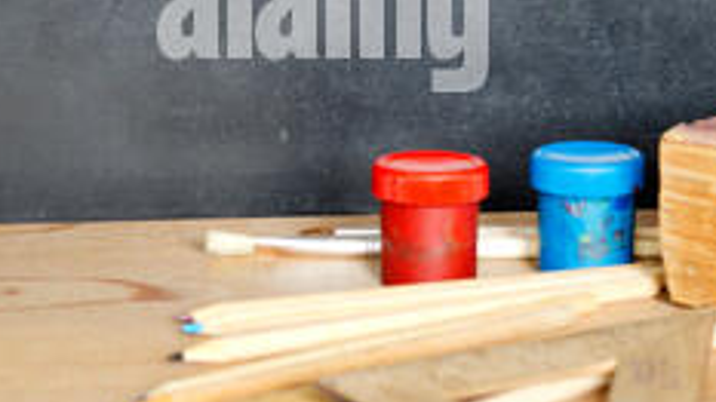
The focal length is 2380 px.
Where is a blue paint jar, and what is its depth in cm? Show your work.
Location: (585, 204)
Edges: (579, 265), (591, 142)
Apparent size = √((591 − 579)² + (265 − 142)²) = 124 px
Physical size ≈ 4.0 cm
Depth = focal length × physical size ÷ apparent size = 2380 × 4.0 ÷ 124 = 76.8 cm
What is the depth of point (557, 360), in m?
0.667
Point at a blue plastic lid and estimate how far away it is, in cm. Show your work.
Location: (588, 170)
Edges: (530, 167), (643, 170)
Apparent size = √((643 − 530)² + (170 − 167)²) = 113 px
Physical size ≈ 3.6 cm
Depth = focal length × physical size ÷ apparent size = 2380 × 3.6 ÷ 113 = 75.8 cm
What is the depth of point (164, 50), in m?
0.853
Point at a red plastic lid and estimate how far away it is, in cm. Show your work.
Location: (431, 179)
Edges: (373, 176), (490, 179)
Apparent size = √((490 − 373)² + (179 − 176)²) = 117 px
Physical size ≈ 3.7 cm
Depth = focal length × physical size ÷ apparent size = 2380 × 3.7 ÷ 117 = 75.3 cm
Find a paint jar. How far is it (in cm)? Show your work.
Location: (428, 213)
Edges: (422, 280), (434, 151)
Apparent size = √((434 − 422)² + (280 − 151)²) = 130 px
Physical size ≈ 4.1 cm
Depth = focal length × physical size ÷ apparent size = 2380 × 4.1 ÷ 130 = 75.1 cm
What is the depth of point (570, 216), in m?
0.767
